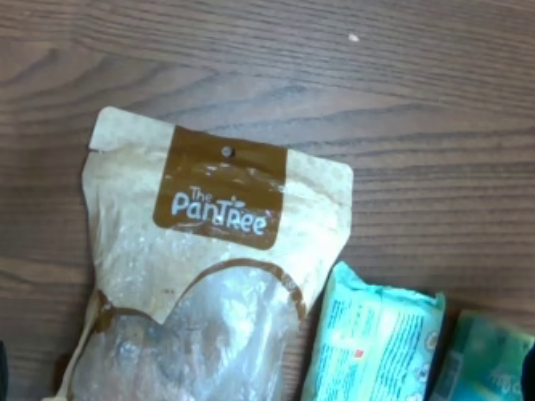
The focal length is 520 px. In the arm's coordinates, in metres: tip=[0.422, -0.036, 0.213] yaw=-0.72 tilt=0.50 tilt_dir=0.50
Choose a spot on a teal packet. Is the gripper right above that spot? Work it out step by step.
Teal packet: at (379, 326)
Where the gripper would land: (183, 241)
Offset right in the image ≈ 0.115 m
Offset up in the image ≈ -0.052 m
Image right, in the arm's axes = (cos(yaw), sin(yaw)) = (cos(-0.72), sin(-0.72)) = (0.752, -0.659)
Image up, in the arm's axes = (-sin(yaw), cos(yaw)) = (0.659, 0.752)
Move = offset right × image right + offset up × image up = 0.115 × (0.752, -0.659) + (-0.052) × (0.659, 0.752) = (0.052, -0.115) m
Goal = tip + move = (0.422, -0.036) + (0.052, -0.115) = (0.474, -0.151) m
Length of the move = √(0.052² + (-0.115)²) = 0.126 m
Lined up (within 0.02 m)? 0.126 ≥ 0.02, so no
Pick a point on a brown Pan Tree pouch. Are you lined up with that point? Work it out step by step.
Brown Pan Tree pouch: at (222, 212)
Where the gripper would land: (183, 241)
Offset right in the image ≈ 0.022 m
Offset up in the image ≈ 0.015 m
Image right, in the arm's axes = (cos(yaw), sin(yaw)) = (cos(-0.72), sin(-0.72)) = (0.752, -0.659)
Image up, in the arm's axes = (-sin(yaw), cos(yaw)) = (0.659, 0.752)
Move = offset right × image right + offset up × image up = 0.022 × (0.752, -0.659) + 0.015 × (0.659, 0.752) = (0.026, -0.003) m
Goal = tip + move = (0.422, -0.036) + (0.026, -0.003) = (0.448, -0.039) m
Length of the move = √(0.026² + (-0.003)²) = 0.026 m
Lined up (within 0.02 m)? 0.026 ≥ 0.02, so no
